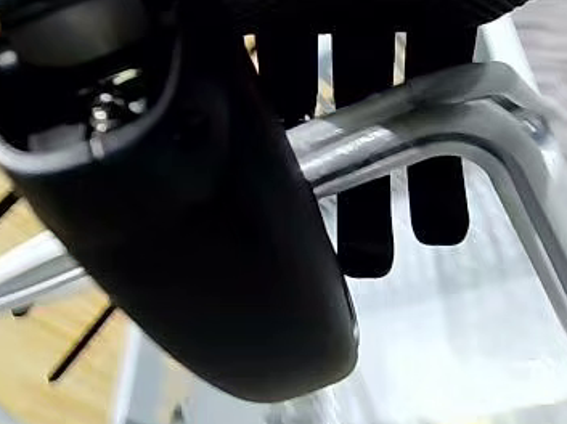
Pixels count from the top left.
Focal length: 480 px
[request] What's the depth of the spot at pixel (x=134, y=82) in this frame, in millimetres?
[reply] ~56 mm
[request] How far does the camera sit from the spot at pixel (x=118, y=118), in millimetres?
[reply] ~55 mm
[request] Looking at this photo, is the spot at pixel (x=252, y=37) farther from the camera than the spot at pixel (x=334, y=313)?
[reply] Yep
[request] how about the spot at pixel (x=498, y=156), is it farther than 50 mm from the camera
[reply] Yep
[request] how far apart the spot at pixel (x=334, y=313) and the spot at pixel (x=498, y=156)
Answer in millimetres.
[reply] ~41 mm
